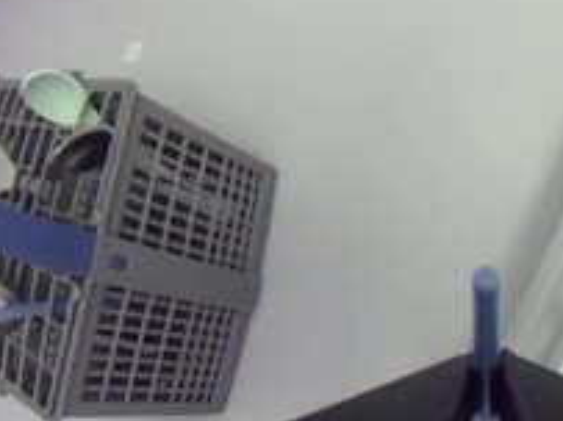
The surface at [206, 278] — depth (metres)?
0.314

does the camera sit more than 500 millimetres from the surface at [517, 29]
No.

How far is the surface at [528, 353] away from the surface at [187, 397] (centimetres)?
18.5

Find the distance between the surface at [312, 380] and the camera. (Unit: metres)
0.316

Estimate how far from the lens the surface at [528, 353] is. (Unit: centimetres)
21.8

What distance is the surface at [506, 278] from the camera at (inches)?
10.5

